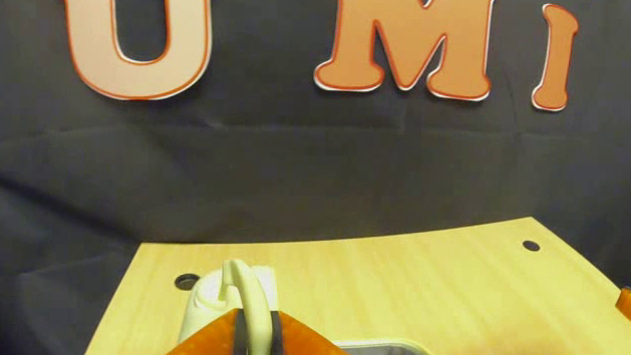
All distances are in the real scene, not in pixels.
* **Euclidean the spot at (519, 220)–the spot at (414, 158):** 0.53 m
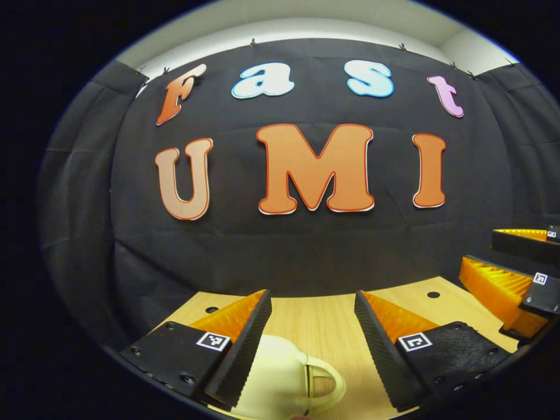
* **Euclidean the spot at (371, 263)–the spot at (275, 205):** 0.43 m
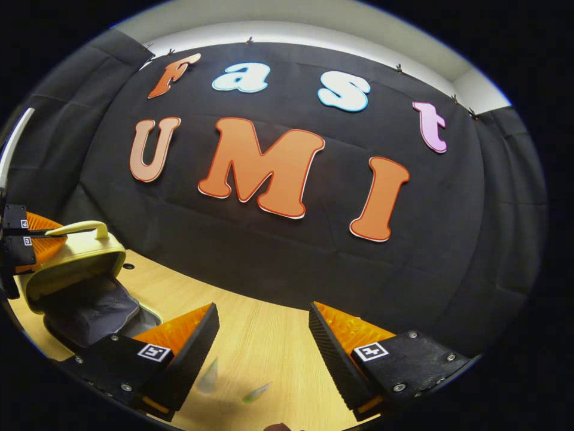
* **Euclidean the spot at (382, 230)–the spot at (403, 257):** 0.16 m
